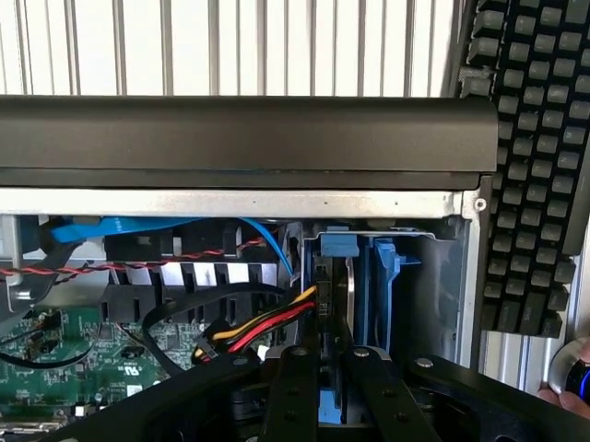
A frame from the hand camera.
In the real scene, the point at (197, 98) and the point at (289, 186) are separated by 2.0 inches, point to point.
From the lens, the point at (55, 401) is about 12.6 inches away.
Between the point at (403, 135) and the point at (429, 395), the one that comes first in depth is the point at (429, 395).
